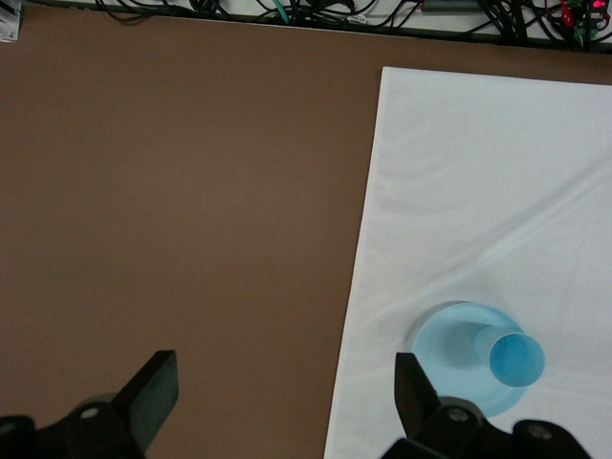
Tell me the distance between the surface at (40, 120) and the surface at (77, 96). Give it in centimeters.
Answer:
around 8.3 cm
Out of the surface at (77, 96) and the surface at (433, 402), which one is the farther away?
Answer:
the surface at (77, 96)
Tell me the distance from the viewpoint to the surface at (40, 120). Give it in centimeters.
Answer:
around 66.3 cm
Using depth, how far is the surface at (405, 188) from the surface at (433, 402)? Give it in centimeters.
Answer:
around 51.4 cm
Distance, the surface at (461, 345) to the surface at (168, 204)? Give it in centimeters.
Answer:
around 54.0 cm
